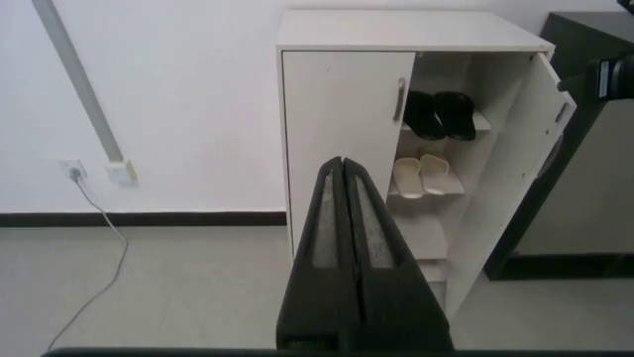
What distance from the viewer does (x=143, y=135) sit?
1.136 metres

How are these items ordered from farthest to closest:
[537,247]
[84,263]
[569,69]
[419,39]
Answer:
1. [84,263]
2. [537,247]
3. [569,69]
4. [419,39]

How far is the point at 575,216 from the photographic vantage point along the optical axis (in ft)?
3.305

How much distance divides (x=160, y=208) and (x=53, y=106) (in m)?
0.511

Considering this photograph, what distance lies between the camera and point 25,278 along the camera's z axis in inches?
48.56

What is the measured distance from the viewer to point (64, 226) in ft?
4.628

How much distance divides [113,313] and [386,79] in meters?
1.178

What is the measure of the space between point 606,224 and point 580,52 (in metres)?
0.588

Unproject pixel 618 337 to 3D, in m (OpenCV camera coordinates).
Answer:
(1.026, 0.524, 1.091)

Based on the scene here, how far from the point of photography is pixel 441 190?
1014 mm

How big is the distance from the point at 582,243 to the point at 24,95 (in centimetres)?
190.6

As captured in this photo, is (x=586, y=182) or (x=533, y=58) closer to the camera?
(x=533, y=58)

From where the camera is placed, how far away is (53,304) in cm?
115.5

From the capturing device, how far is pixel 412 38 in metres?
0.683

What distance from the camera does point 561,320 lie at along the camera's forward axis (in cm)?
113.1

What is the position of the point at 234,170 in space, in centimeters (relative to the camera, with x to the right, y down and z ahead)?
(-30.5, -4.6, 124.1)

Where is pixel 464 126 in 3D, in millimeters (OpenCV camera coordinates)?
(394, -147, 855)

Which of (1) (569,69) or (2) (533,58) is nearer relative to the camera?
(2) (533,58)

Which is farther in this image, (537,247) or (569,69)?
(537,247)

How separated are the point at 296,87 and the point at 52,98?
34.67 inches

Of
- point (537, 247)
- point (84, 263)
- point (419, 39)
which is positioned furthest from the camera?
point (84, 263)

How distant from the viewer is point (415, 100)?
92.3 cm

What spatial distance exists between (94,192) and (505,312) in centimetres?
162.7
